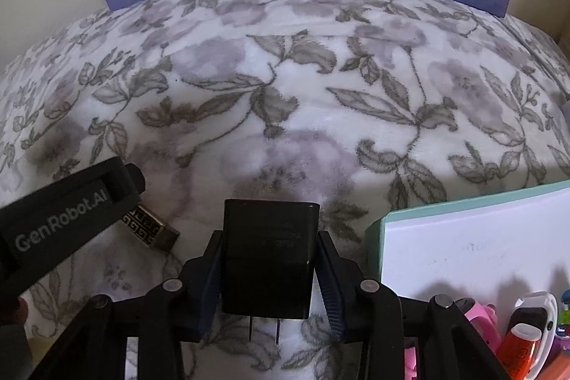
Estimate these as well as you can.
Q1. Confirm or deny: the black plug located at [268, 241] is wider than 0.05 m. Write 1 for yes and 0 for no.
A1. 0

